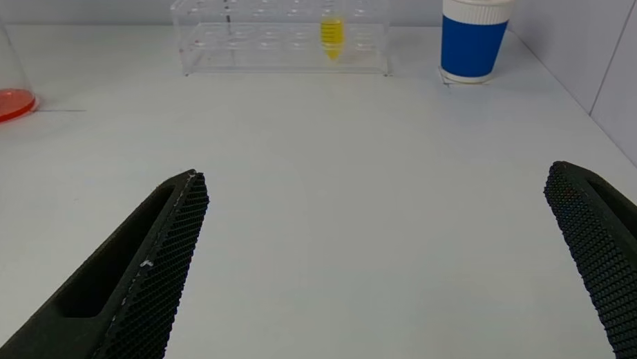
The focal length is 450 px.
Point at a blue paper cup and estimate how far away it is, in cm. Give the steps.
Position in the image: (478, 3)
Edge pixels: (442, 32), (503, 34)
Size in the image = √((503 - 442)² + (34 - 32)²) = 61 px
True size ≈ 6.2 cm
Distance from the camera = focal length · true size / size in the image = 450 · 6.2 / 61 = 45.7 cm
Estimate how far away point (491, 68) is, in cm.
50.1
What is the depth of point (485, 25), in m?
0.45
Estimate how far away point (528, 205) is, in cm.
33.8
